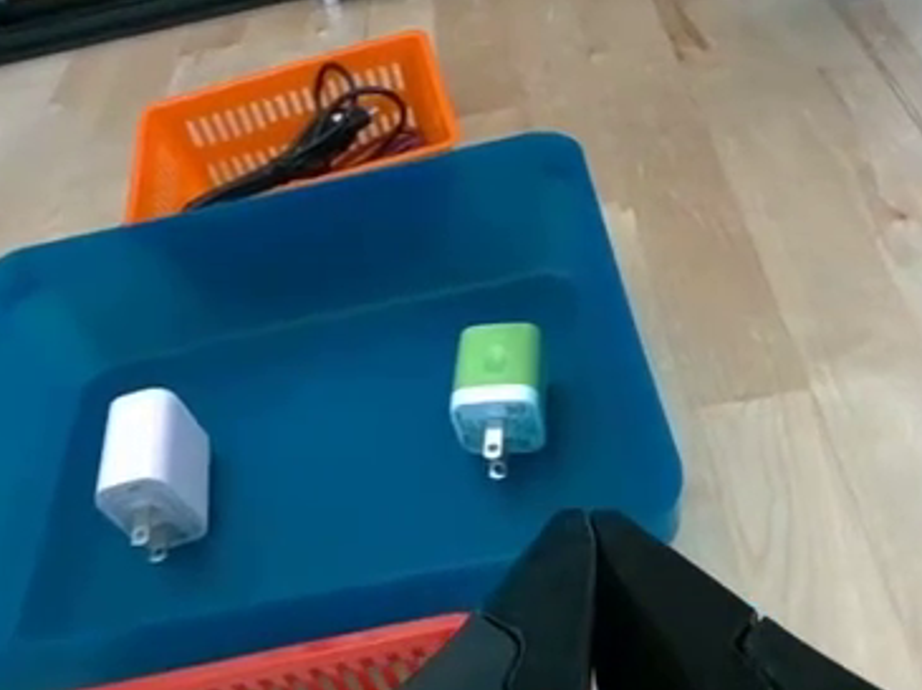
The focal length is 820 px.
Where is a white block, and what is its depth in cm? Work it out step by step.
Pixel: (152, 466)
Endpoints: (149, 559), (155, 387)
Span in the image = √((155 − 149)² + (559 − 387)²) = 172 px
Physical span ≈ 6.4 cm
Depth = focal length × physical span ÷ span in the image = 820 × 6.4 ÷ 172 = 30.5 cm
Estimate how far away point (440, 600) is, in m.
0.222
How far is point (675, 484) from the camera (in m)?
0.215
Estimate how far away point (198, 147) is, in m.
0.440
